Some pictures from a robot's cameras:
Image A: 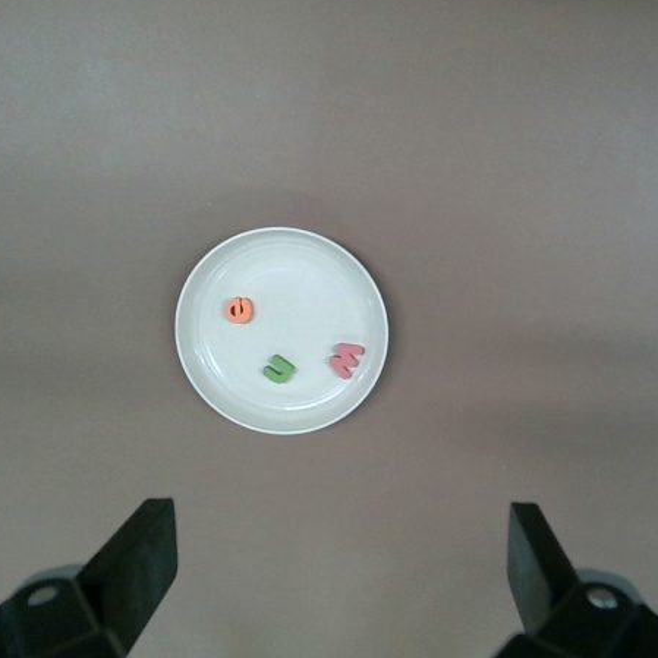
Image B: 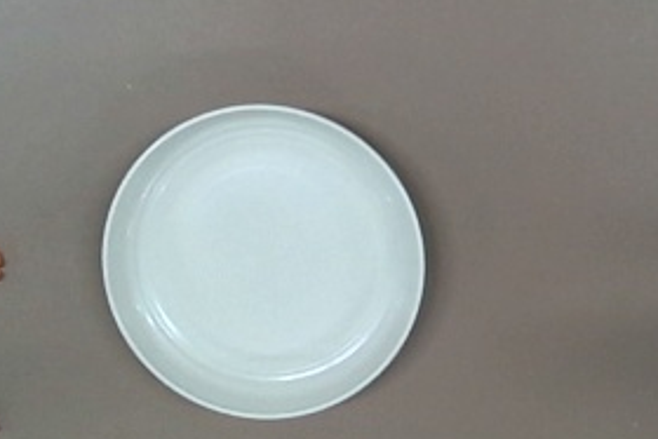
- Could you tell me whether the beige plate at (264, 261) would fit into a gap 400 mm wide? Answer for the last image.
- Yes.
